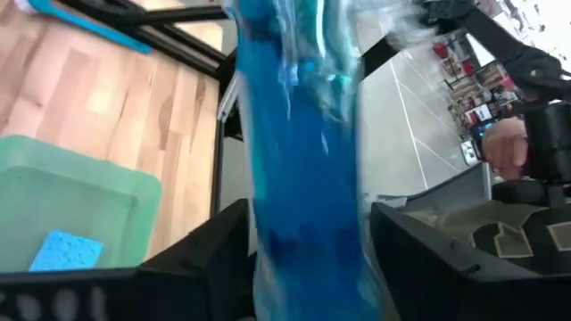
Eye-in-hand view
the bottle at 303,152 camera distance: 87 mm
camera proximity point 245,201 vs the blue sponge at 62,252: Point 245,201
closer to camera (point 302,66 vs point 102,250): Point 302,66
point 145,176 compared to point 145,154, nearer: Point 145,176
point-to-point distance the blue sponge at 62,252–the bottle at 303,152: 413 mm
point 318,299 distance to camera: 93 mm
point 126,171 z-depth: 407 mm
